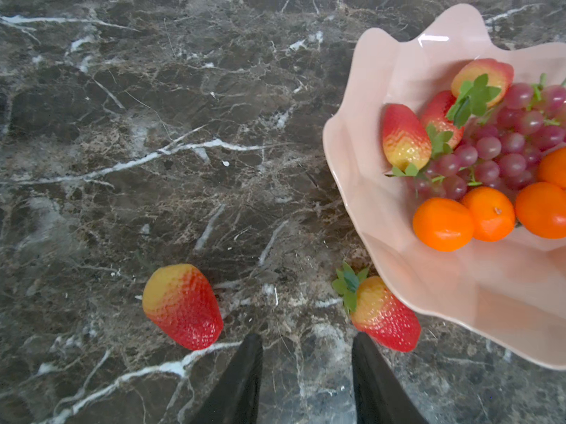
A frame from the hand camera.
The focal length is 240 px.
### From the middle of the image, which direction, left or right, should a sideways sweep go so that it reaches the border having never met the rim-side strawberry at x=382, y=315? Return JSON.
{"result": "left"}

### With left and right reversed by mistake, which of the rim-side strawberry at x=382, y=315 or the outer strawberry at x=183, y=306 would be picked as 'the one on the left'? Return JSON.
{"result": "the rim-side strawberry"}

### Holding the gripper still, which way must the outer strawberry at x=183, y=306 be shifted, left or right as the camera sees it, to end up at the gripper? Return JSON.
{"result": "right"}

